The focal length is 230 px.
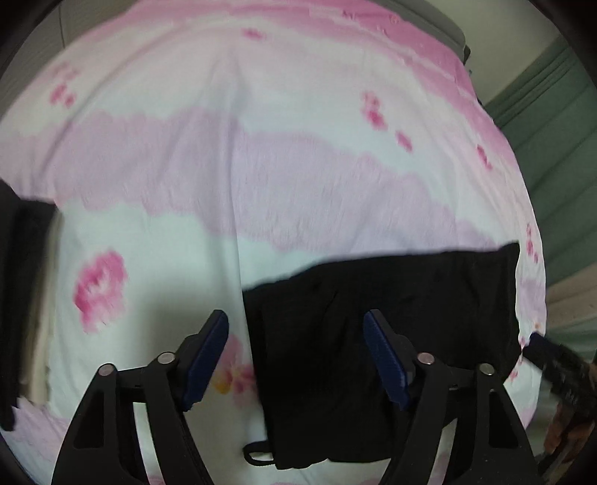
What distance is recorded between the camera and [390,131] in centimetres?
26.3

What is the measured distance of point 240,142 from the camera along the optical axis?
8.15 inches

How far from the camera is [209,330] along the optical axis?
8.8 centimetres

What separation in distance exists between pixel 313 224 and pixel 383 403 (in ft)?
0.60

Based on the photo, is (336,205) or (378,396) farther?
(336,205)

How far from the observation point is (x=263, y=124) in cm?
21.8

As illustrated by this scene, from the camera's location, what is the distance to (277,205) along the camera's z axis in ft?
0.67

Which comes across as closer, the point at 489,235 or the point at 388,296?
the point at 388,296

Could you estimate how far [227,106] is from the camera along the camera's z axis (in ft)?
0.69

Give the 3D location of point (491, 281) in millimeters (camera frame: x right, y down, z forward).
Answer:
(328, 47, 278)

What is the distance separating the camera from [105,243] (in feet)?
0.51

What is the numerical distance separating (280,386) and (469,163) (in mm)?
504

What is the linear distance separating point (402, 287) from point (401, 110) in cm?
29.7

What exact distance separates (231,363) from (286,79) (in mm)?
331

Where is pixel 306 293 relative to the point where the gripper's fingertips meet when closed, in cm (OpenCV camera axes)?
(0.9, -0.1, 5.8)

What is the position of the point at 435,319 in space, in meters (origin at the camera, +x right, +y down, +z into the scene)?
(0.157, 0.076, 0.217)

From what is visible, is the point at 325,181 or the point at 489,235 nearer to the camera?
the point at 325,181

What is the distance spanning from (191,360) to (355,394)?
15.5cm

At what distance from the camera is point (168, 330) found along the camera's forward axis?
0.517 feet

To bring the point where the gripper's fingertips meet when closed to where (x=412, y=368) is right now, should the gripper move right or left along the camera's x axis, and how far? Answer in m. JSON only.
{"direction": "right", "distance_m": 0.042}

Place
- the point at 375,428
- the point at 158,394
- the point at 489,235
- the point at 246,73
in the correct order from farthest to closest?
the point at 489,235 → the point at 246,73 → the point at 375,428 → the point at 158,394

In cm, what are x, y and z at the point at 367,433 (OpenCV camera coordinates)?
(6.6, 16.7, 15.5)

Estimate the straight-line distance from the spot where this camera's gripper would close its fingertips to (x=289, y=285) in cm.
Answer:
5.8

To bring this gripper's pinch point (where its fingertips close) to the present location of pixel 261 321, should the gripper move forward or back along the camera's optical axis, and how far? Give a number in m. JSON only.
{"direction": "forward", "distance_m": 0.047}

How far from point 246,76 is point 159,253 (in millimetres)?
237

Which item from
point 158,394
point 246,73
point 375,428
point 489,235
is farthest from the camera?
point 489,235

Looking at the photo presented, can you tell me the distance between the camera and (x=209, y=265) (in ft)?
0.58
